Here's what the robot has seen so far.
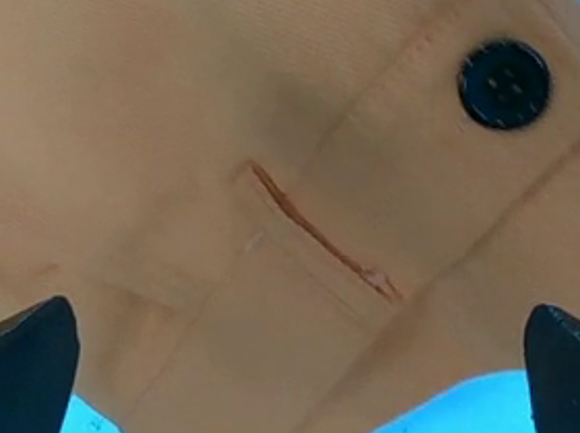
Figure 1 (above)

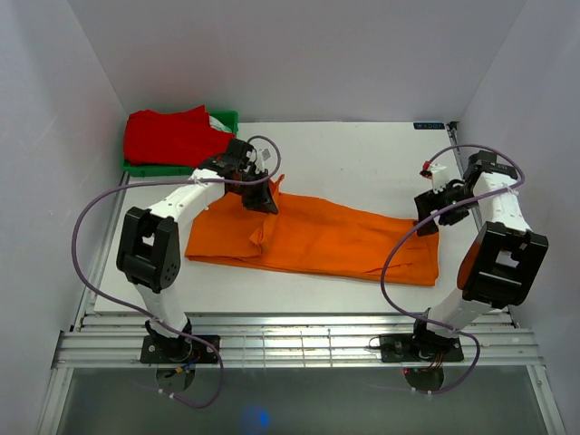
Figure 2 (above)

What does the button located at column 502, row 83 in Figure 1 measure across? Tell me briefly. The button located at column 502, row 83 in Figure 1: about 20 millimeters.
